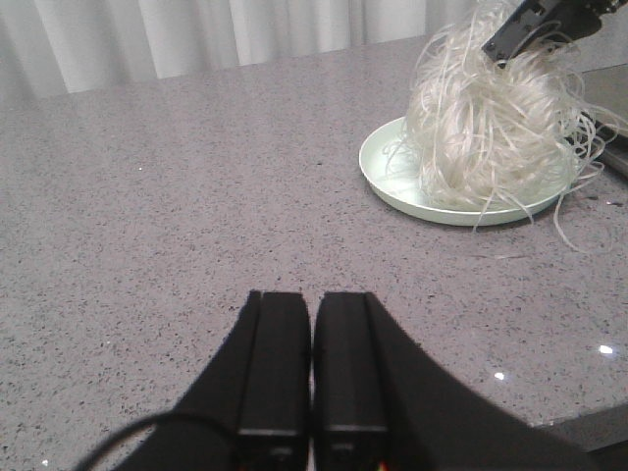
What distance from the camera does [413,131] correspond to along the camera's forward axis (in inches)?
16.16

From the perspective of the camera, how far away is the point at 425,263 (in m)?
0.35

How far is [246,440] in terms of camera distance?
72 millimetres

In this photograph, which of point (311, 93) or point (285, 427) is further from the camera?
point (311, 93)

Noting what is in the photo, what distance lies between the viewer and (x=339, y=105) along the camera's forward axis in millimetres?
600

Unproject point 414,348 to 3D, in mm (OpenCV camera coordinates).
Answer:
(18, 24, 87)

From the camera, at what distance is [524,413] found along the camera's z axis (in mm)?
254

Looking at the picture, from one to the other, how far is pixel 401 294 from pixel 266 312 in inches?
9.46

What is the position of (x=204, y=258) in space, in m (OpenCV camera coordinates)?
(-0.088, 0.036, 0.383)

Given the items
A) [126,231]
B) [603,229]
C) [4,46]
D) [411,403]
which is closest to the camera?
[411,403]

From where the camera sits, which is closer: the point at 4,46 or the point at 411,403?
the point at 411,403

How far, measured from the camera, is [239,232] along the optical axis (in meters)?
0.41

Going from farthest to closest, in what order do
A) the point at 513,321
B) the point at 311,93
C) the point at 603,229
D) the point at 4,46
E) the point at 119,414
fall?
the point at 4,46
the point at 311,93
the point at 603,229
the point at 513,321
the point at 119,414

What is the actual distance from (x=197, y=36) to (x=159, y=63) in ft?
0.23

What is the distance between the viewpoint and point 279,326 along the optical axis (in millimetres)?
98

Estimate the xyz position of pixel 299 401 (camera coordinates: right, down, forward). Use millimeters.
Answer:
(-2, 31, 79)

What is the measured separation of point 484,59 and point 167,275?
290mm

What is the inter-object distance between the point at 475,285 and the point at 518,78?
15.4cm

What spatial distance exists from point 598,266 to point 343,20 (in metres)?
0.56

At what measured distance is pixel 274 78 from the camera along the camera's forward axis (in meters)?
0.70

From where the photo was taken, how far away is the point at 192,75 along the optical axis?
2.451 feet

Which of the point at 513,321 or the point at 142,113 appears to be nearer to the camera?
the point at 513,321

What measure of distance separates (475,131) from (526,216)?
2.99 inches
